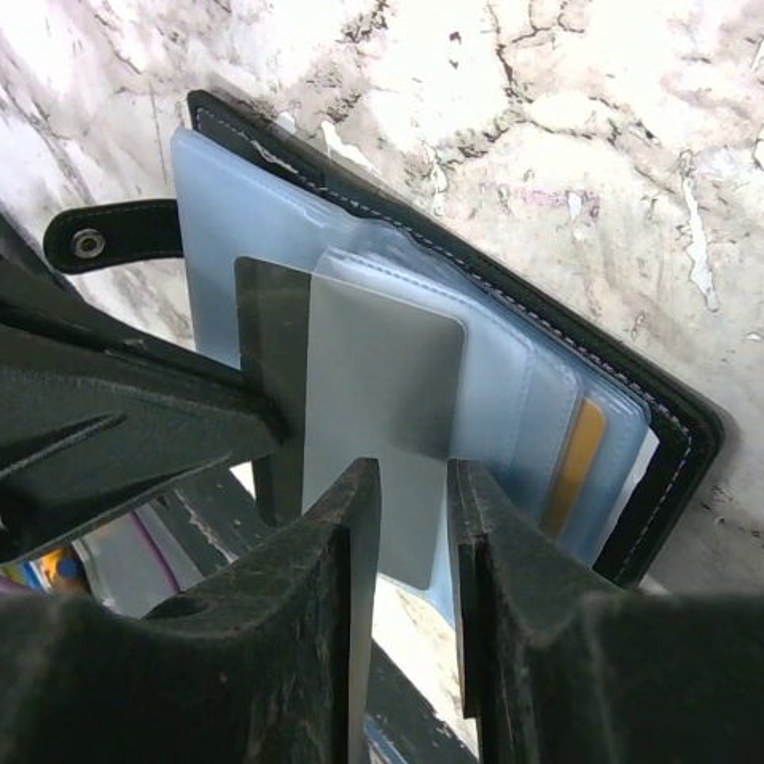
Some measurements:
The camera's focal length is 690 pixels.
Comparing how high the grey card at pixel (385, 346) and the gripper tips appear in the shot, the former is higher.
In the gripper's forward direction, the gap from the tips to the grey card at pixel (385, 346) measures 18 mm.
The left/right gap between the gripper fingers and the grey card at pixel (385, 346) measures 6 mm left.
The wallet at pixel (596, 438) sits 44 mm from the gripper's fingertips.
